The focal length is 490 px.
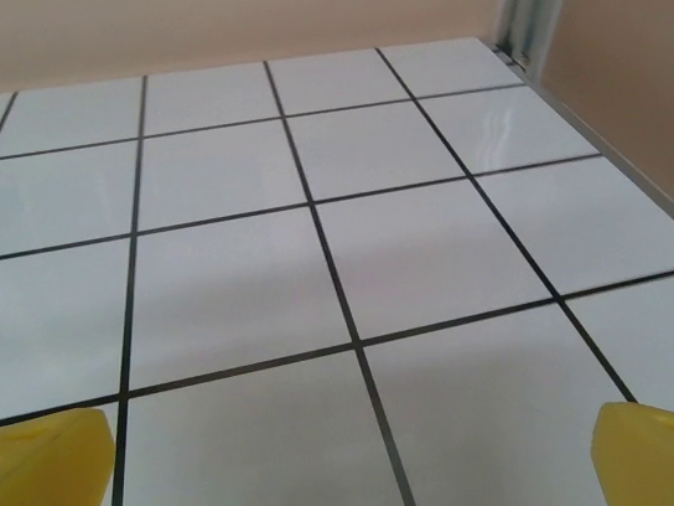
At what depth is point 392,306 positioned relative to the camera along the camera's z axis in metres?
0.23

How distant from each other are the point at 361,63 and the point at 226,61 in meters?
0.12

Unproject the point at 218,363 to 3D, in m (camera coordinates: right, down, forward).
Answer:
(-0.051, 0.048, 0.211)

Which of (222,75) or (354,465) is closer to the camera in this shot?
(354,465)

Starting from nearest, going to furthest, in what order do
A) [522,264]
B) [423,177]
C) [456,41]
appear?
[522,264] → [423,177] → [456,41]

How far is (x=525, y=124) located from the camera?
34.1 centimetres

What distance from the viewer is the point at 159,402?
19.8 centimetres

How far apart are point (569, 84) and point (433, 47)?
0.417 ft

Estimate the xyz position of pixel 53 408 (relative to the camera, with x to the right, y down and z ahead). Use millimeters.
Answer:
(-114, 63, 197)

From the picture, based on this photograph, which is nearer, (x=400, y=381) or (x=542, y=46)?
(x=400, y=381)

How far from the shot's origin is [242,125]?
0.35 metres

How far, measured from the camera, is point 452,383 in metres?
0.20

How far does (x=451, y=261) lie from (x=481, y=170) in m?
0.08

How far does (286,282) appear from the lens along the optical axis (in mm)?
242

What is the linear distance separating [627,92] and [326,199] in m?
0.26

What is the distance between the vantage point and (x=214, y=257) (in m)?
0.26

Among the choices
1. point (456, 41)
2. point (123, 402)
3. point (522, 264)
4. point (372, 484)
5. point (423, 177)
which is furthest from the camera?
point (456, 41)

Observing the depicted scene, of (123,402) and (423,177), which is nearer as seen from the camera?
(123,402)

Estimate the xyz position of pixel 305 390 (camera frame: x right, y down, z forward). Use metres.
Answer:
(-0.013, 0.056, 0.201)

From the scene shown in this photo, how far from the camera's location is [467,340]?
8.52 inches

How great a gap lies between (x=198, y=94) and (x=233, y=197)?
0.14 m

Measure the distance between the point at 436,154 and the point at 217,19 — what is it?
238 millimetres

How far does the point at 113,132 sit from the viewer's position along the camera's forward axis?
0.34m
